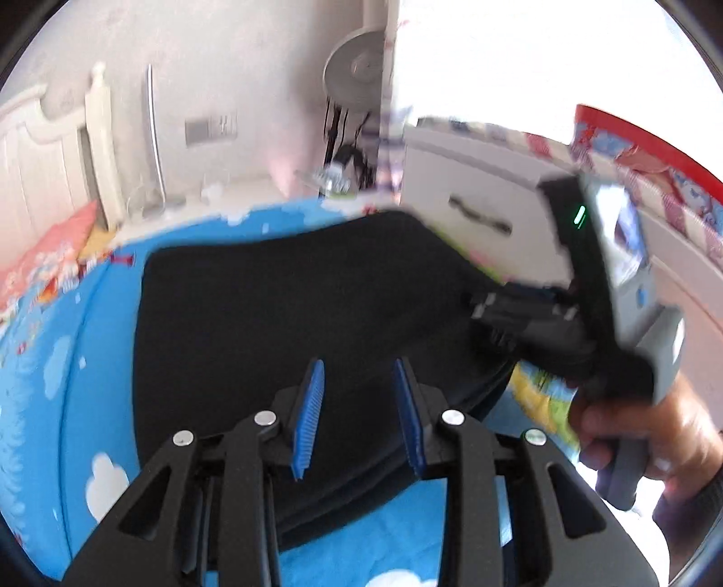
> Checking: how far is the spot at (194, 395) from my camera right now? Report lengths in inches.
approximately 5.4 in
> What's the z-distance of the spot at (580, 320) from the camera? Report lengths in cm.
approximately 10.8 cm
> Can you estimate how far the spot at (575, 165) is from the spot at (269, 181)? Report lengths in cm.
approximately 81.5 cm
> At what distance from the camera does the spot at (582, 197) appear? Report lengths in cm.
approximately 9.1 cm
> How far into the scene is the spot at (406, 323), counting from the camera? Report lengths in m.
approximately 0.192 m
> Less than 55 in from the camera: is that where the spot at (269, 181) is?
yep
